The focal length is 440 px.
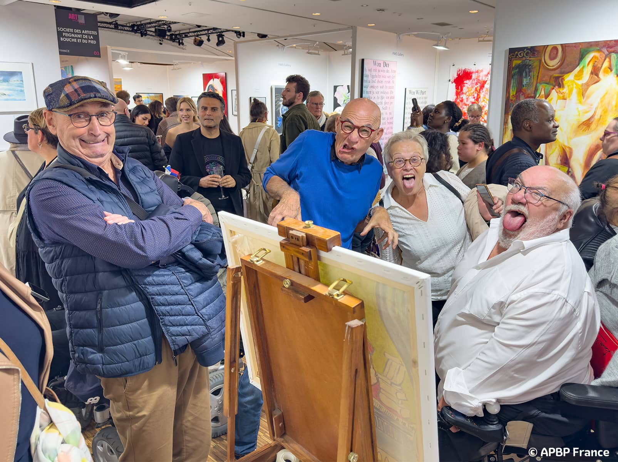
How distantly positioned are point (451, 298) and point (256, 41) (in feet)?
26.8

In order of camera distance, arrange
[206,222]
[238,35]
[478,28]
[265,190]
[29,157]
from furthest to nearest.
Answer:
1. [238,35]
2. [478,28]
3. [29,157]
4. [265,190]
5. [206,222]

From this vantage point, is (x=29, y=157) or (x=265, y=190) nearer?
(x=265, y=190)

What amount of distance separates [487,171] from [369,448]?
2732 millimetres

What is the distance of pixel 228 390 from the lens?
1.32 metres

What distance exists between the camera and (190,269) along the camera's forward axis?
157cm

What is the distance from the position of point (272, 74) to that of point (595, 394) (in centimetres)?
886

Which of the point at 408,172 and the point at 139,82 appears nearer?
the point at 408,172

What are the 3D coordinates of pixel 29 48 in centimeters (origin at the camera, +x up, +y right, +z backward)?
(273, -418, -658)

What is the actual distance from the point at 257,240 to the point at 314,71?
408 inches

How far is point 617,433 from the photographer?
1.61 metres

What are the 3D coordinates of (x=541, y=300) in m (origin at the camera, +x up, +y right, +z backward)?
(-0.23, 0.78, -1.47)

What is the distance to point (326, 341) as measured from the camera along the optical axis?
3.54 ft

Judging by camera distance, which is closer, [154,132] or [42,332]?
[42,332]

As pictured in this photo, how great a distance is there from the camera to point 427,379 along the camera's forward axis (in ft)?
3.07

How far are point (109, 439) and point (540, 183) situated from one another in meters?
2.18

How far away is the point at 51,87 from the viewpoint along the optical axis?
1.41 meters

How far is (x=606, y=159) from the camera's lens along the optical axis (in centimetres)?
313

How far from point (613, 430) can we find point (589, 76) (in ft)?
12.4

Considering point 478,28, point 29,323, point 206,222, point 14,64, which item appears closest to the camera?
point 29,323

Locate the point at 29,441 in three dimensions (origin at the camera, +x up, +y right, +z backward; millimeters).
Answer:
(-491, -650, -1023)

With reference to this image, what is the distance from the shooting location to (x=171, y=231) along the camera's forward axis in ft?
4.83

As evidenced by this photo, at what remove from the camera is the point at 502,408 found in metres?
1.61
